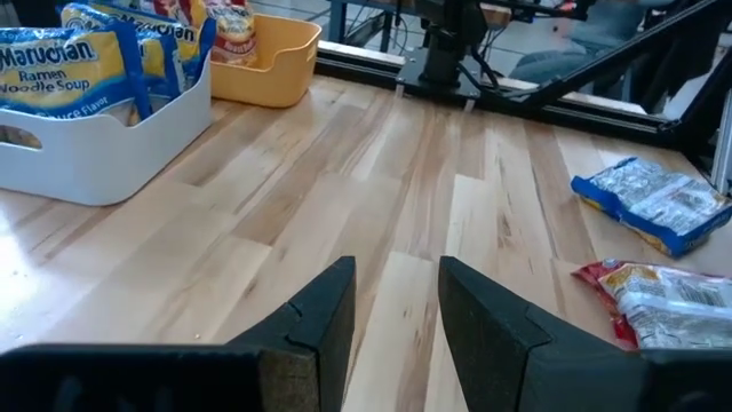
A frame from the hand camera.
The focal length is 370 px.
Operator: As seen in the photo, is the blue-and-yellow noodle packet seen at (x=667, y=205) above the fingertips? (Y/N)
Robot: Y.
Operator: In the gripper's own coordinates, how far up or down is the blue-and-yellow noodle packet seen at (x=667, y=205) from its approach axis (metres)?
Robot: The up/down move of the end effector in its own frame that lines it up with the blue-and-yellow noodle packet seen at (x=667, y=205) is 0.062 m down.
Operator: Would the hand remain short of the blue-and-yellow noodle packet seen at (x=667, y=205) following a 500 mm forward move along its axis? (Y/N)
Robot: N.
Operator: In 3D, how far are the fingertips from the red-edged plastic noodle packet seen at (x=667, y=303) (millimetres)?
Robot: It measures 239 mm.
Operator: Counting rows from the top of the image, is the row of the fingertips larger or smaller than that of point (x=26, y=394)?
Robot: The row number is smaller for the fingertips.
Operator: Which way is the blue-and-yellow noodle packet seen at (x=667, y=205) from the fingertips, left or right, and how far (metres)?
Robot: Should be 0.278 m right.
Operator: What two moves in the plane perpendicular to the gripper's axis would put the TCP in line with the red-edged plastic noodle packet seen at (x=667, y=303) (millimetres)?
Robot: The alignment correction needed for the red-edged plastic noodle packet seen at (x=667, y=303) in the end effector's frame is 190 mm right and 88 mm down.
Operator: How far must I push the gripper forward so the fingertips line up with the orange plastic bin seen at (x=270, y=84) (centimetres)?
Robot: 36.5 cm from the fingertips.
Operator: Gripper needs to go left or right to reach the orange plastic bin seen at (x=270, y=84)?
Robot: For the orange plastic bin seen at (x=270, y=84), it's left.
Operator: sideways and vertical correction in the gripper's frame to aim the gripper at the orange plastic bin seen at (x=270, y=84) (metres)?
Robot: In the gripper's own frame, pointing the fingers straight at the orange plastic bin seen at (x=270, y=84) calls for a shift of 0.128 m left and 0.045 m up.
